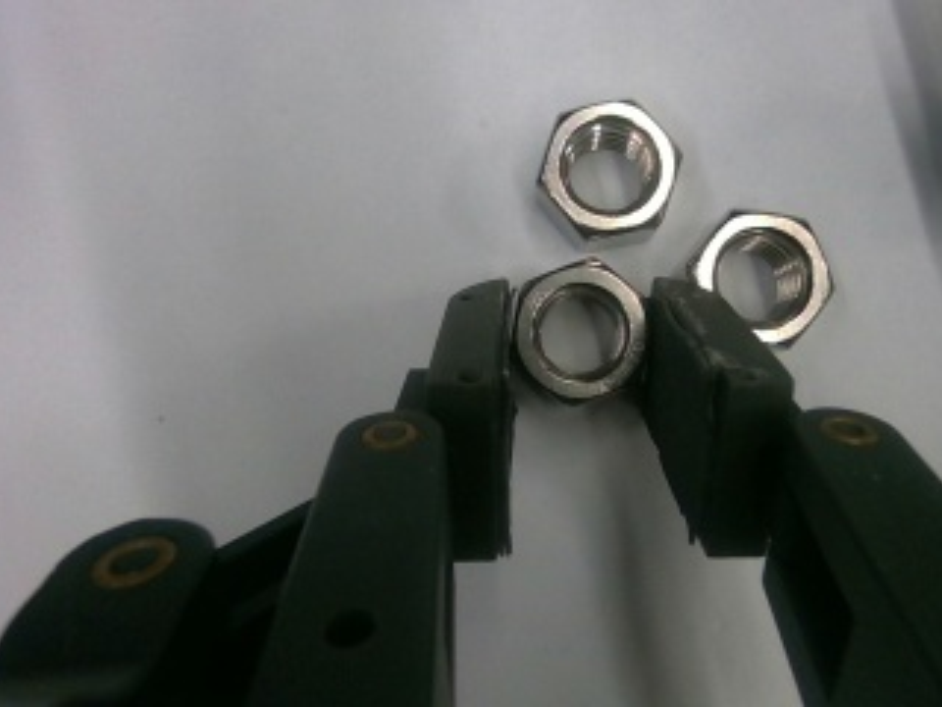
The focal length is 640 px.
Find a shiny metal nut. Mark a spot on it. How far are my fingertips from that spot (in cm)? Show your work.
Where the fingertips would meet: at (584, 402), depth ≈ 11.2 cm
Shiny metal nut: at (775, 237), depth ≈ 9.9 cm
Forward = object depth - fingertip depth = 9.9 - 11.2 = -1.3 cm
Right of the fingertips ≈ 2.9 cm
Down from the fingertips ≈ -2.7 cm
Distance = √(forward² + right² + down²) = √((-1.3)² + 2.9² + (-2.7)²) = 4.2 cm
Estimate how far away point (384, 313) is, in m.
0.110
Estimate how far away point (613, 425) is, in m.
0.109
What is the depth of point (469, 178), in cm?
11.0
